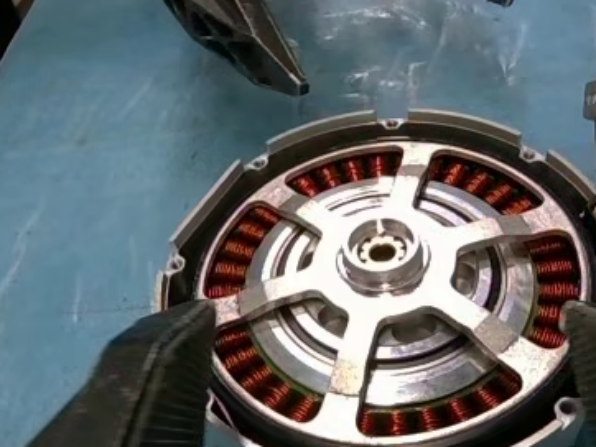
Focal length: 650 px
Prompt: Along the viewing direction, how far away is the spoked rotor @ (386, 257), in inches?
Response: 5.4 inches

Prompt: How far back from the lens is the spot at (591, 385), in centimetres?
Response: 9.5 centimetres

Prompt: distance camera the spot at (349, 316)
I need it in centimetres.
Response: 12.7 centimetres

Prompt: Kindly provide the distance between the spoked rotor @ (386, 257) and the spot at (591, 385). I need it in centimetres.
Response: 5.2 centimetres

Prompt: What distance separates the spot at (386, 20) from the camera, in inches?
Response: 10.4 inches

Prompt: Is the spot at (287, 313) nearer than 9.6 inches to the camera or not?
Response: yes

